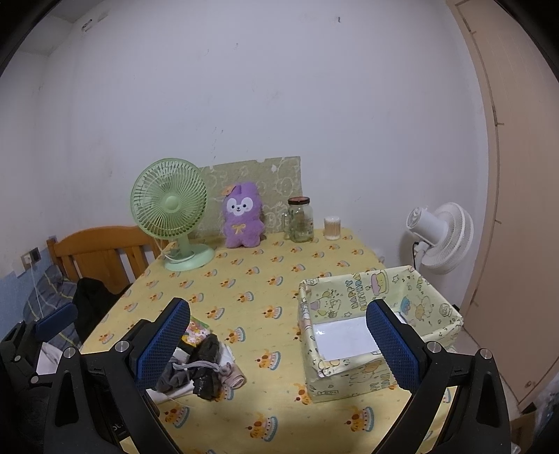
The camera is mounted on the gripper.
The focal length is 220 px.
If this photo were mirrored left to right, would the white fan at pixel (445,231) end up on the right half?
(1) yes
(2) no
(2) no
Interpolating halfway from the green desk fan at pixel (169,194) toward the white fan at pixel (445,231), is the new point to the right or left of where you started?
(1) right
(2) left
(1) right
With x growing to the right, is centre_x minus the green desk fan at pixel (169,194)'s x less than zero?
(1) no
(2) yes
(1) no
